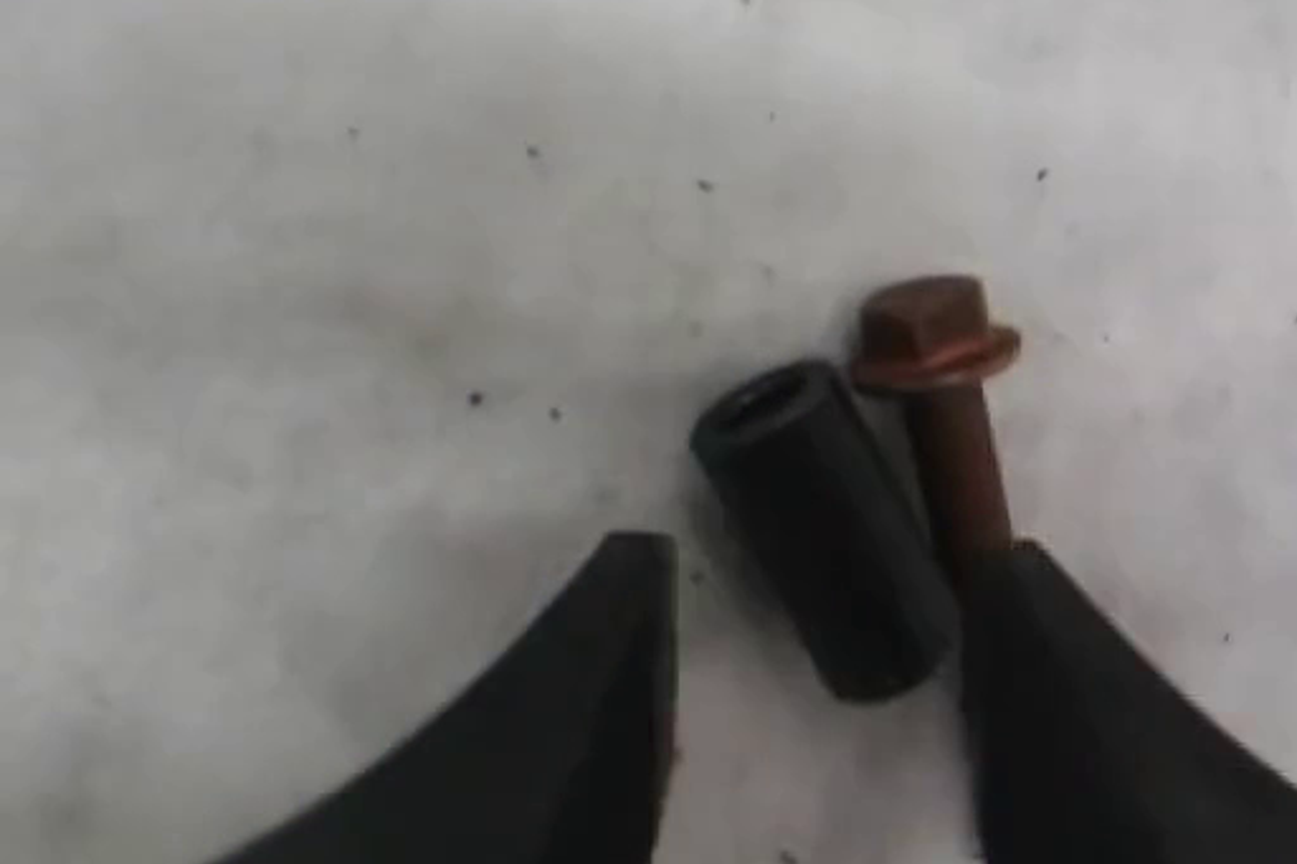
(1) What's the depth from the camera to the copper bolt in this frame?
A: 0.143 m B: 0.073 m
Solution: A
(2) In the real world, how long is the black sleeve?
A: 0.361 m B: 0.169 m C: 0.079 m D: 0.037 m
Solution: D
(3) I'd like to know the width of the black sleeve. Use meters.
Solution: 0.019 m
